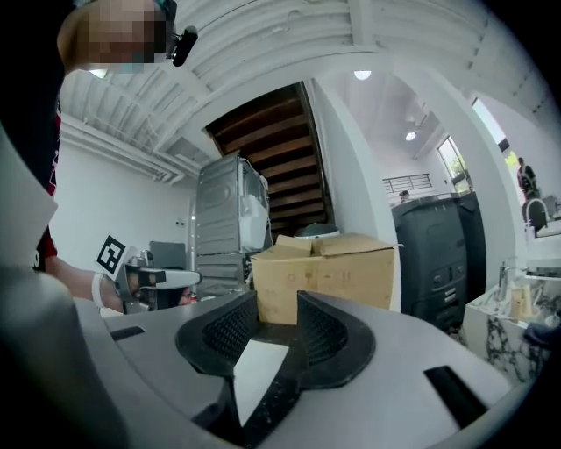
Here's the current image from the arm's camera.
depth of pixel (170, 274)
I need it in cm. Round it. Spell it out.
seventeen centimetres
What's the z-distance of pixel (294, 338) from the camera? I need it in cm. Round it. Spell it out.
thirty-five centimetres
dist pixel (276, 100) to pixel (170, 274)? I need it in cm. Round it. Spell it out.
one hundred eighty-five centimetres
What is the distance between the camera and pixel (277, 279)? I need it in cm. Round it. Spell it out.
forty-six centimetres
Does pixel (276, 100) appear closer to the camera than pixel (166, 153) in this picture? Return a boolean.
true
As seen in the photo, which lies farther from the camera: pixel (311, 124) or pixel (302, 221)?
pixel (302, 221)
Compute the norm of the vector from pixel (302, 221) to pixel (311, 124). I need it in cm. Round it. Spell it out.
one hundred sixty-three centimetres
